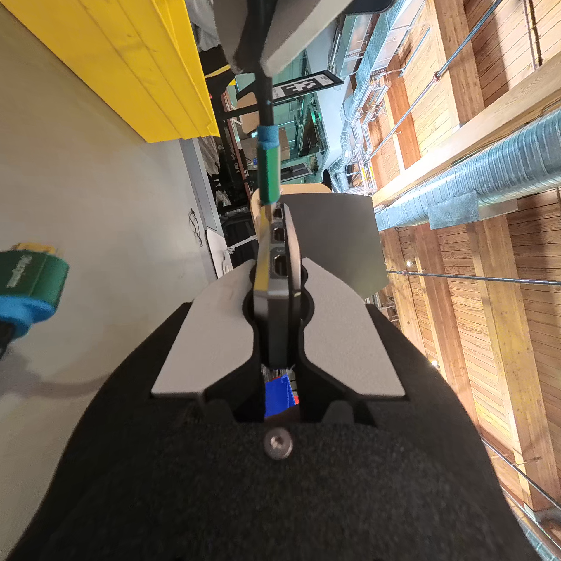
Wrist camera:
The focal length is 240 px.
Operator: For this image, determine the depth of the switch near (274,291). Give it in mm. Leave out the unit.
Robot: 82
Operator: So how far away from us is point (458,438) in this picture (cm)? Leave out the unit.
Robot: 5.4
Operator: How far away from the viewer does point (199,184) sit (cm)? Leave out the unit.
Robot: 56.3
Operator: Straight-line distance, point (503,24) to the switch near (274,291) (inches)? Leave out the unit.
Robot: 156.2
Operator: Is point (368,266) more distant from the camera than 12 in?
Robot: yes
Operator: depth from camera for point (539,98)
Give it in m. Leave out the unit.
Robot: 1.688
